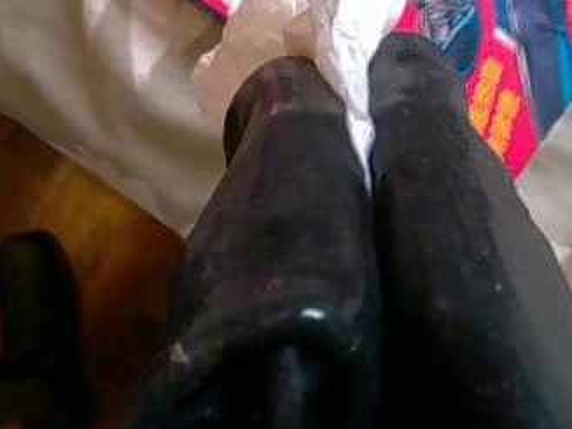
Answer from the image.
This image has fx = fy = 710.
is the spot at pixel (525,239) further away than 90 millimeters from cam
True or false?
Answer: false
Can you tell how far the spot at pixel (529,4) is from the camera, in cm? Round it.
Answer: 18
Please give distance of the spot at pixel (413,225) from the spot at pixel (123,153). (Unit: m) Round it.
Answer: 0.18
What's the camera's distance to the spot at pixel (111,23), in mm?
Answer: 206
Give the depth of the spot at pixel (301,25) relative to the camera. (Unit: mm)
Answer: 90
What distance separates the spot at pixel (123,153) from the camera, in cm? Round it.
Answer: 23
